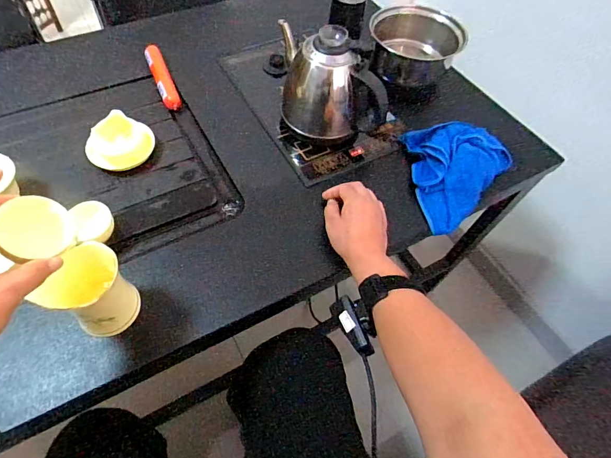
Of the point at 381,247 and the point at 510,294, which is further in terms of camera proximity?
the point at 510,294

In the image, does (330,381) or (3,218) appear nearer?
(3,218)

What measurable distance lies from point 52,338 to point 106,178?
249 mm

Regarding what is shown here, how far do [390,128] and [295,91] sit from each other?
186mm

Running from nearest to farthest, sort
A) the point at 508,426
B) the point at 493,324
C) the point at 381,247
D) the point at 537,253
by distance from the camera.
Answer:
the point at 508,426 → the point at 381,247 → the point at 537,253 → the point at 493,324

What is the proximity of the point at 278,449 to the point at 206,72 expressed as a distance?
0.668 metres

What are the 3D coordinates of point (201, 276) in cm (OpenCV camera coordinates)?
(-14.1, 6.4, 50.1)

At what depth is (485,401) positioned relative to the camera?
0.303 m

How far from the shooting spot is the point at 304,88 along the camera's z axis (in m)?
0.590

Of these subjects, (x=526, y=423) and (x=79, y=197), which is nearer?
(x=526, y=423)

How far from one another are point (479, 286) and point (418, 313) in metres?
0.874

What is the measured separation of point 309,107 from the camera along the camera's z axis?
0.607 metres

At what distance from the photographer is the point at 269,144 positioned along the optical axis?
639 millimetres

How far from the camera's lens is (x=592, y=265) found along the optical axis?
0.826 metres

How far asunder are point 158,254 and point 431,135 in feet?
1.504

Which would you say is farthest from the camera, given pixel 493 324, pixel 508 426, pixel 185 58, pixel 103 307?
pixel 493 324

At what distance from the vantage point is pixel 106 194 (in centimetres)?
54.3

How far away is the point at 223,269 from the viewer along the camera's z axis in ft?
1.676

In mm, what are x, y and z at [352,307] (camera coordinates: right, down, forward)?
(56, 96, 468)

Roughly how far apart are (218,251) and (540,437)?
39.5 cm

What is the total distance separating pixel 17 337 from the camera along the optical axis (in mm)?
424

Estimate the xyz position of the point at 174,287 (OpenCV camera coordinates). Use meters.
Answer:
(-0.173, 0.077, 0.486)

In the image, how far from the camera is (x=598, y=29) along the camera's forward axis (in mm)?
630
